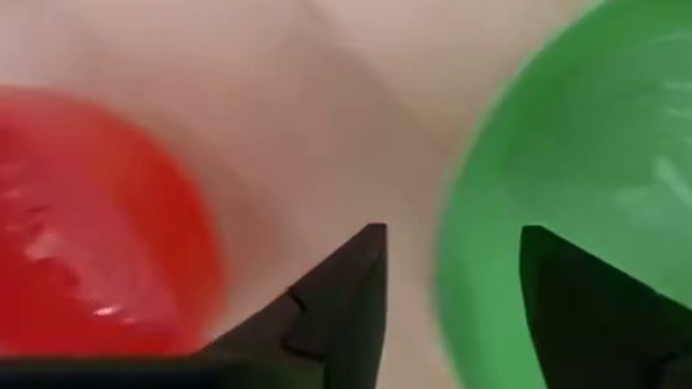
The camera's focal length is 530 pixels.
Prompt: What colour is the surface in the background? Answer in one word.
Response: Beige

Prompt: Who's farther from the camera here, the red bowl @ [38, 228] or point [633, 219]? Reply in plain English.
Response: Out of the red bowl @ [38, 228] and point [633, 219], the one further from the camera is the red bowl @ [38, 228].

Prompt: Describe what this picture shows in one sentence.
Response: A blurry close-up shows a shiny, rounded red object on the left and a larger, rounded green one on the right, with black gripper fingers in front of them.

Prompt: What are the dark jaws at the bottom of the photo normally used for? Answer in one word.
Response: Gripping

